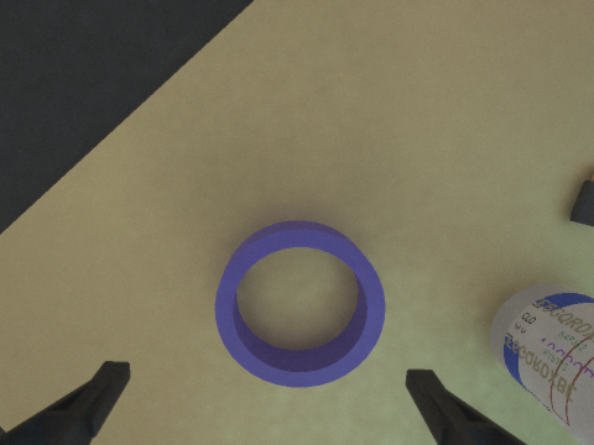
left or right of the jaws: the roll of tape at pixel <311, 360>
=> Right.
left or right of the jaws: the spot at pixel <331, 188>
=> Right.
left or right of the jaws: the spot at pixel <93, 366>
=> Left.
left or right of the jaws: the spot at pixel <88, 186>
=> Left.
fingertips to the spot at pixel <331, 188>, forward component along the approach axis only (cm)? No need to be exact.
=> 9 centimetres.
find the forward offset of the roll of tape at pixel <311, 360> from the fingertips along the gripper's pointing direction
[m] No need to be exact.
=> 0.08 metres.
